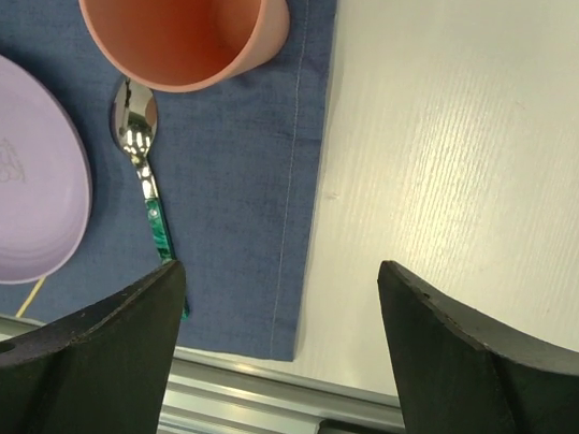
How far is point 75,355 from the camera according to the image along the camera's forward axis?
7.2cm

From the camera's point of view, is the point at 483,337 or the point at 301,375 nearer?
the point at 483,337

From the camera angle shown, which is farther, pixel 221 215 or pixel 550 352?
pixel 221 215

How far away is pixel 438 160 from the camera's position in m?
0.306

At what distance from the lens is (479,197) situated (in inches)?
12.18

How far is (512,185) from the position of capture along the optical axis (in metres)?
0.303

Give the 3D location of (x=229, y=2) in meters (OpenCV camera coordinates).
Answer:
(-0.042, -0.151, 0.291)

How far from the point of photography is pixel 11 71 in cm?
31.7

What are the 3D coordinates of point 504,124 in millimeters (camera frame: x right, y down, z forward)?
(150, -65, 290)

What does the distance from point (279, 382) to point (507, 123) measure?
0.293 meters

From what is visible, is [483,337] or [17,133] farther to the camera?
[17,133]

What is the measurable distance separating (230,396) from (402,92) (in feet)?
1.035

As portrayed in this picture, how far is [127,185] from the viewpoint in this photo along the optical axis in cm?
34.8

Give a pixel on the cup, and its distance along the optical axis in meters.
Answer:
(179, 13), 0.258 meters

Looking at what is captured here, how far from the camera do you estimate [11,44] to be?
324 mm

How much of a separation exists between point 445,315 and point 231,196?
259mm

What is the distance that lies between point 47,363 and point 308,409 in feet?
1.221

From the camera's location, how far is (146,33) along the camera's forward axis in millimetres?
220
